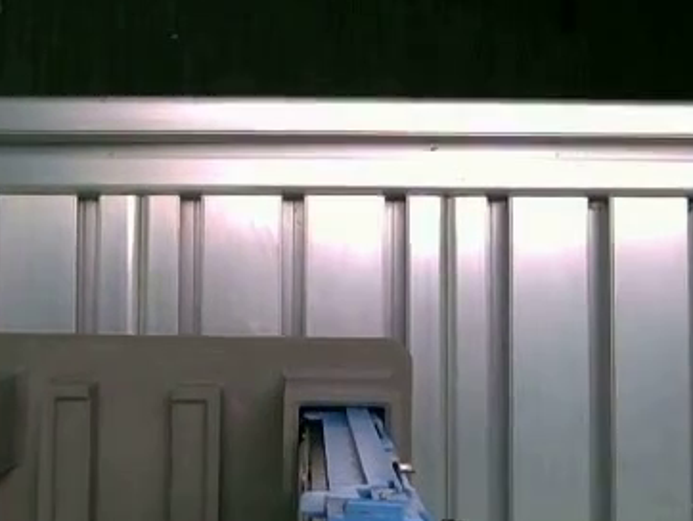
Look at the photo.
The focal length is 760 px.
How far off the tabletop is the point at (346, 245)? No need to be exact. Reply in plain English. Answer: It's 0 cm up.
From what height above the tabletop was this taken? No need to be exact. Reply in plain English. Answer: The camera is at 29 cm.
